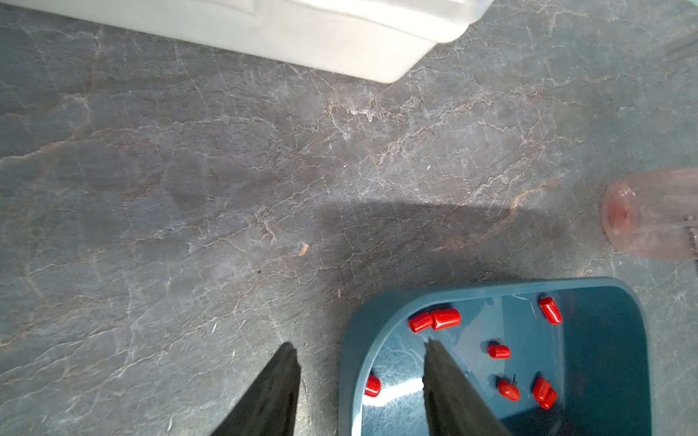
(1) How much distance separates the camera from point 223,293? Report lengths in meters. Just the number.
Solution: 0.164
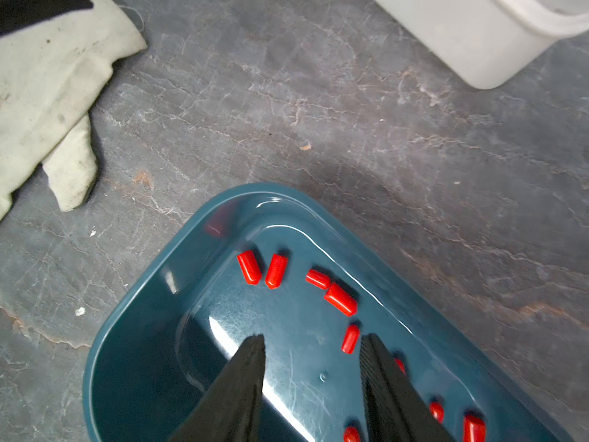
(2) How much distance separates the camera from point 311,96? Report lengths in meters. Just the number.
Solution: 0.202
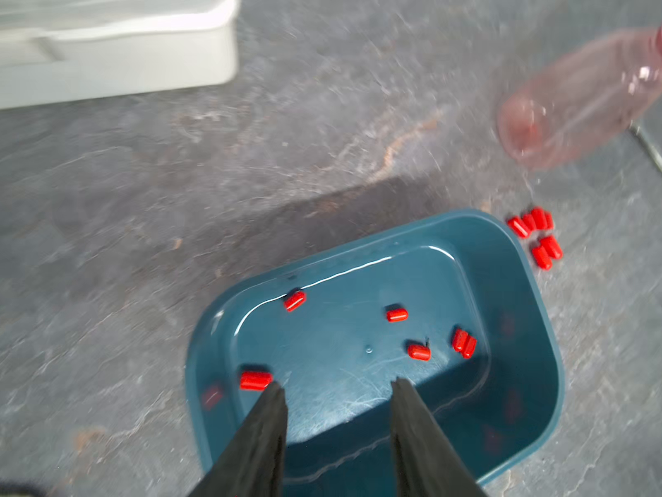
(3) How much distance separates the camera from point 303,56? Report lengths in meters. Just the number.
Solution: 0.263
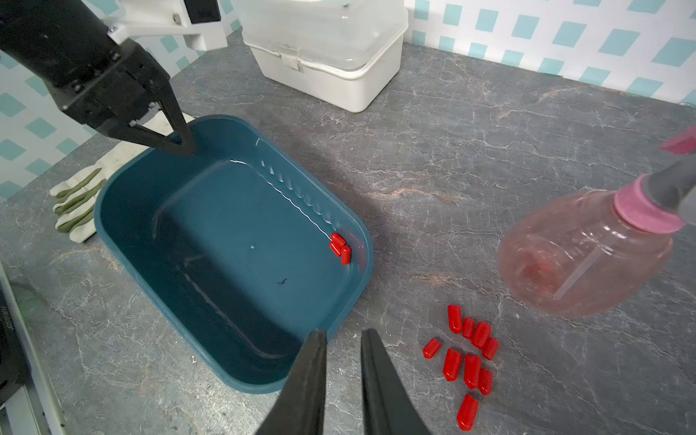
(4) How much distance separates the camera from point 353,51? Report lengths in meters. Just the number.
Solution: 0.330
